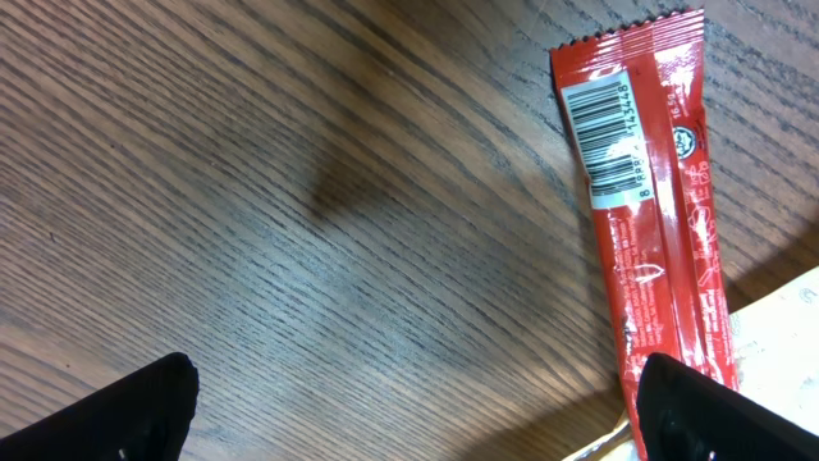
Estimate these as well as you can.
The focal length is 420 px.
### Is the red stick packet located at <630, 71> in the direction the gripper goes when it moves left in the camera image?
no

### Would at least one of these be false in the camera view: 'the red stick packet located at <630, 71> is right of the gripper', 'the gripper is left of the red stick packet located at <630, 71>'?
no

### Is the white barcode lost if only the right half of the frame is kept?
no

